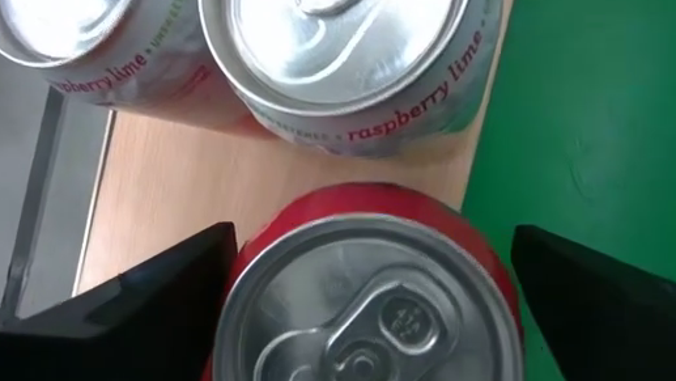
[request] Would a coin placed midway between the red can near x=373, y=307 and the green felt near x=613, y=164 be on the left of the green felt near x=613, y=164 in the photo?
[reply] yes
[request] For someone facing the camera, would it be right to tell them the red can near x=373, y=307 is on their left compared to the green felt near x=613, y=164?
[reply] no
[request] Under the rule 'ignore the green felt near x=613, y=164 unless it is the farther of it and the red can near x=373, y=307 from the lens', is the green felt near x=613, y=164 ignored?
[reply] no
